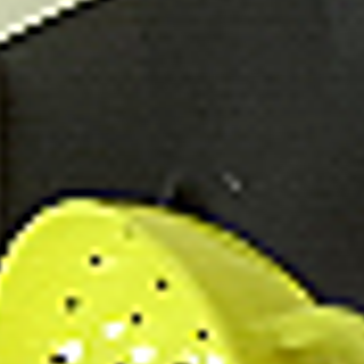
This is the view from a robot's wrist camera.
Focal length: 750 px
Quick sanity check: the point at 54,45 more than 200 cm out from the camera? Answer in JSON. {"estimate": false}
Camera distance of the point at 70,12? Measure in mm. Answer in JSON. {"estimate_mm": 666}
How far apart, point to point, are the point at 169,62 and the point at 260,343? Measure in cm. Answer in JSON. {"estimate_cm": 41.8}
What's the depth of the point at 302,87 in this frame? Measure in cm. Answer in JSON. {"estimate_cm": 48.7}
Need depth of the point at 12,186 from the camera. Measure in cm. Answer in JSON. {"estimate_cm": 65.6}
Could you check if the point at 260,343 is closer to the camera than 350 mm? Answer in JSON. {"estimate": true}
